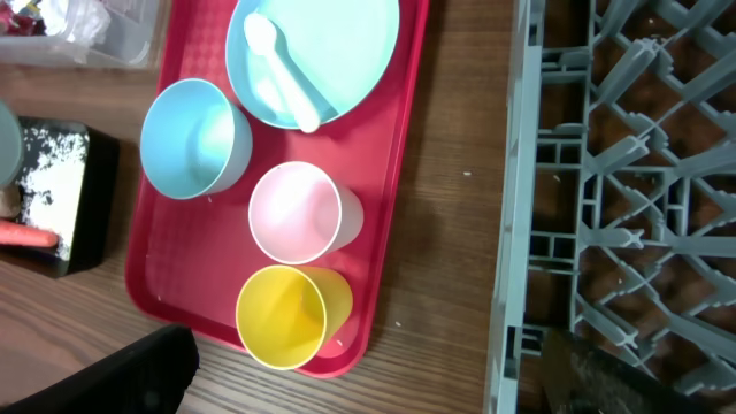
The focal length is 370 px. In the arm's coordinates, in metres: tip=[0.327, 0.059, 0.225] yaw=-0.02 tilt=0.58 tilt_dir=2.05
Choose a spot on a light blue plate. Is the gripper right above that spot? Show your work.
Light blue plate: pixel (338, 33)
Going straight down, the gripper lands at: (448, 268)
Error right in the image ≈ -0.102 m
Error up in the image ≈ 0.223 m
Image right, in the arm's axes = (cos(yaw), sin(yaw)) = (cos(-0.02), sin(-0.02)) = (1.000, -0.020)
Image up, in the arm's axes = (-sin(yaw), cos(yaw)) = (0.020, 1.000)
Move = error right × image right + error up × image up = -0.102 × (1.000, -0.020) + 0.223 × (0.020, 1.000) = (-0.098, 0.225) m
Target = tip + move = (0.327, 0.059) + (-0.098, 0.225) = (0.229, 0.284) m
Length of the move = √((-0.098)² + 0.225²) = 0.245 m
Lined up (within 0.02 m)? 0.245 ≥ 0.02, so no
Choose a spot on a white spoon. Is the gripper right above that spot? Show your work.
White spoon: pixel (259, 28)
Going straight down, the gripper lands at: (448, 268)
Error right in the image ≈ -0.186 m
Error up in the image ≈ 0.237 m
Image right, in the arm's axes = (cos(yaw), sin(yaw)) = (cos(-0.02), sin(-0.02)) = (1.000, -0.020)
Image up, in the arm's axes = (-sin(yaw), cos(yaw)) = (0.020, 1.000)
Move = error right × image right + error up × image up = -0.186 × (1.000, -0.020) + 0.237 × (0.020, 1.000) = (-0.181, 0.241) m
Target = tip + move = (0.327, 0.059) + (-0.181, 0.241) = (0.146, 0.300) m
Length of the move = √((-0.181)² + 0.241²) = 0.301 m
Lined up (within 0.02 m)? 0.301 ≥ 0.02, so no
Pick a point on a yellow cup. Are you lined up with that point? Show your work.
Yellow cup: pixel (294, 299)
Going straight down, the gripper lands at: (448, 268)
Error right in the image ≈ -0.135 m
Error up in the image ≈ -0.032 m
Image right, in the arm's axes = (cos(yaw), sin(yaw)) = (cos(-0.02), sin(-0.02)) = (1.000, -0.020)
Image up, in the arm's axes = (-sin(yaw), cos(yaw)) = (0.020, 1.000)
Move = error right × image right + error up × image up = -0.135 × (1.000, -0.020) + (-0.032) × (0.020, 1.000) = (-0.136, -0.029) m
Target = tip + move = (0.327, 0.059) + (-0.136, -0.029) = (0.191, 0.030) m
Length of the move = √((-0.136)² + (-0.029)²) = 0.139 m
Lined up (within 0.02 m)? 0.139 ≥ 0.02, so no
